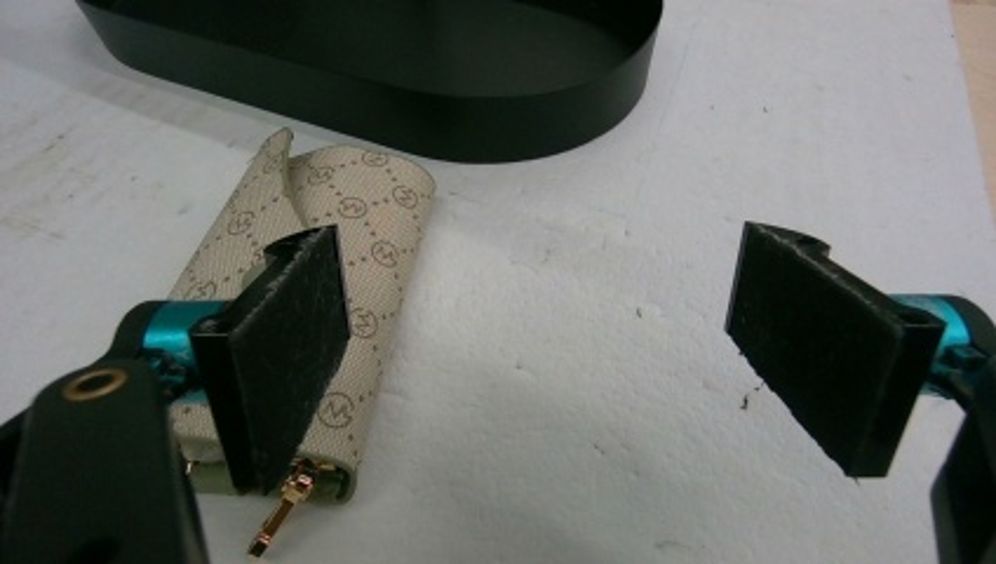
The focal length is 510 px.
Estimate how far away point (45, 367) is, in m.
0.147
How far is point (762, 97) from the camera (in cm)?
22.8
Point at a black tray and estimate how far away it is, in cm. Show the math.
Location: (475, 81)
Edges: (175, 81), (644, 81)
Size in the image = 644 - 175 = 469 px
Physical size ~ 20.9 cm
Depth = focal length * physical size / size in the image = 510 * 20.9 / 469 = 22.7 cm
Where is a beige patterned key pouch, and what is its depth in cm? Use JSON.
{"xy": [346, 186], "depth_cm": 15.8}
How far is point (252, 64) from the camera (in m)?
0.202
